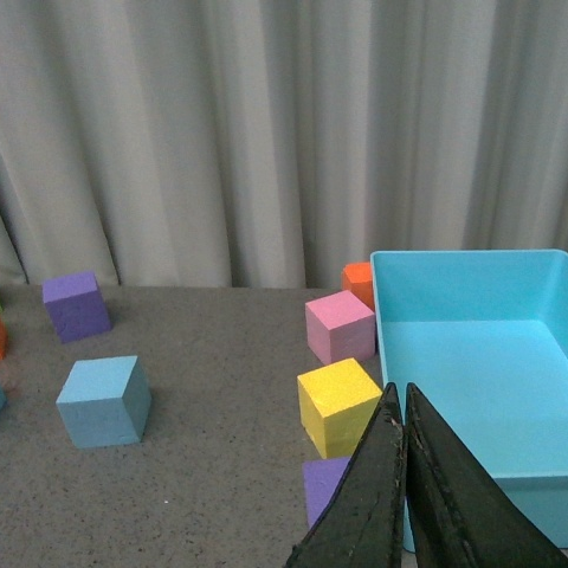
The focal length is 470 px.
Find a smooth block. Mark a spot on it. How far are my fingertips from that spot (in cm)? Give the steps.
Where the fingertips would meet: pixel (386, 395), depth ≈ 10.0 cm
Smooth block: pixel (105, 399), depth ≈ 41.4 cm
Ahead = object depth − fingertip depth = 41.4 − 10.0 = 31.4 cm
Right of the fingertips ≈ -22.3 cm
Down from the fingertips ≈ 7.4 cm
Total distance = √(ahead² + right² + down²) = √(31.4² + (-22.3)² + 7.4²) = 39.2 cm
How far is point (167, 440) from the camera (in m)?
0.452
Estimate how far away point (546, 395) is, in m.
0.501
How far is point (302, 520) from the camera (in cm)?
38.1
